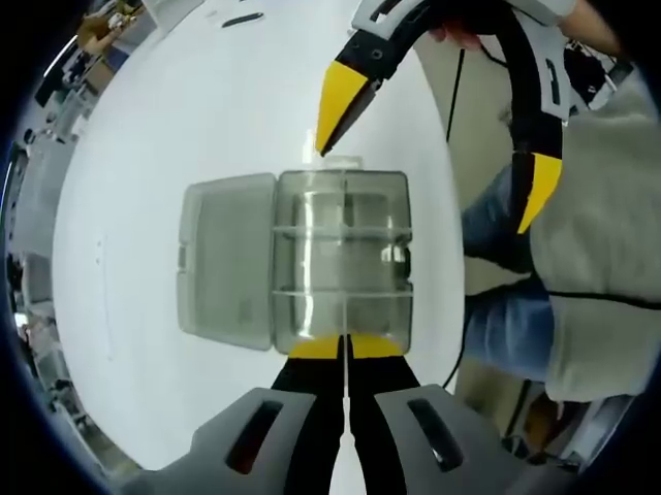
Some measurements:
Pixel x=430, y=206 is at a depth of 0.233 metres.
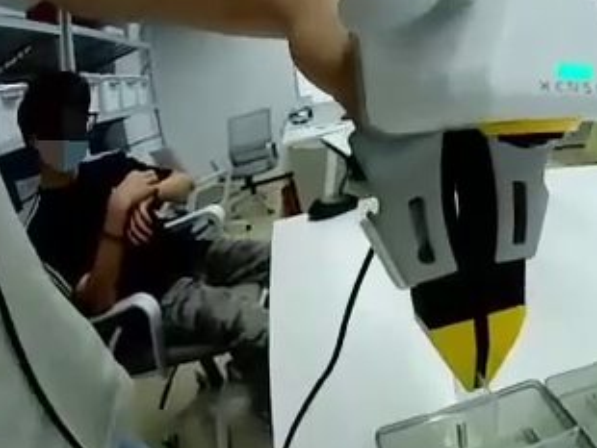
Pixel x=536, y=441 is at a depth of 0.214 metres.
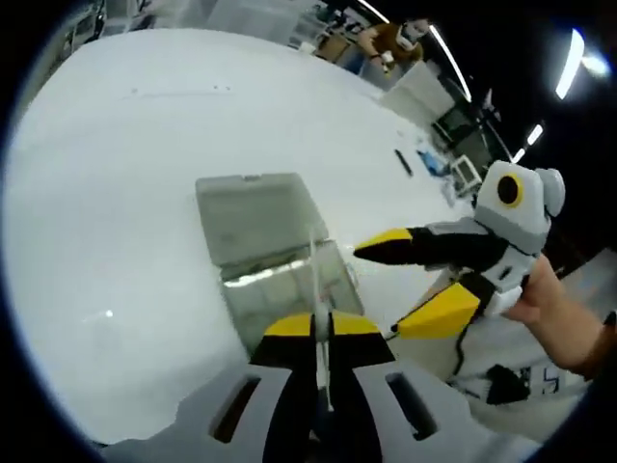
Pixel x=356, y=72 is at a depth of 1.145 metres.
